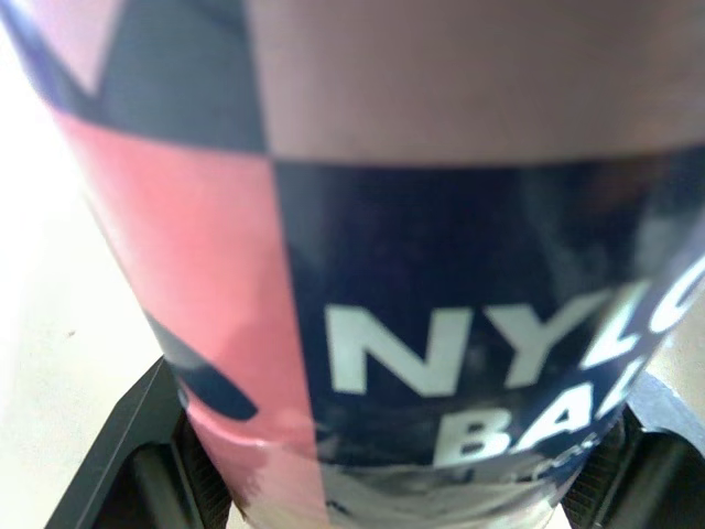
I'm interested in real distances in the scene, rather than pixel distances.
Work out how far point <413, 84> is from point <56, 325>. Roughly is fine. It's about 14 centimetres.
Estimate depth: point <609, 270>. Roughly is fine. The depth is 4 centimetres.
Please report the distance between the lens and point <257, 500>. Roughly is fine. 6 centimetres.
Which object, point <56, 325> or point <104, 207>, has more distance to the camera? Looks like point <56, 325>.
